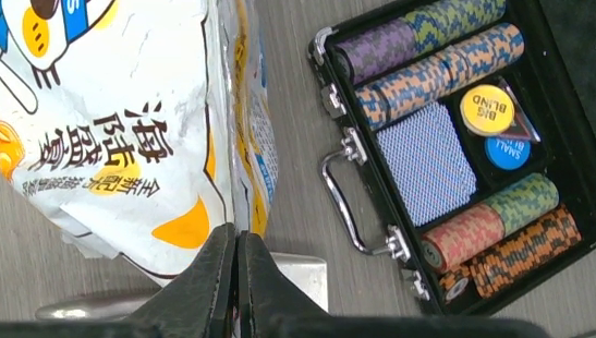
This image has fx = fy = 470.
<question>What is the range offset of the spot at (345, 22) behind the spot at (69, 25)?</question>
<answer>23.3 centimeters.</answer>
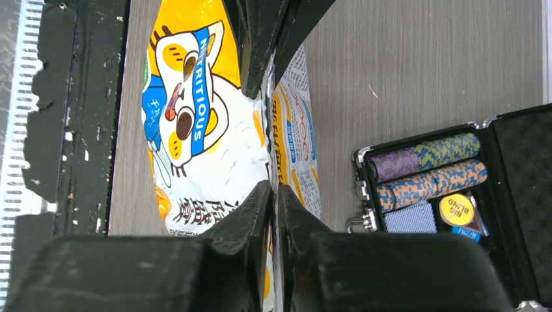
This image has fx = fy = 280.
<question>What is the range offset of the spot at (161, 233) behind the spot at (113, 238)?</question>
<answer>35.2 centimeters.</answer>
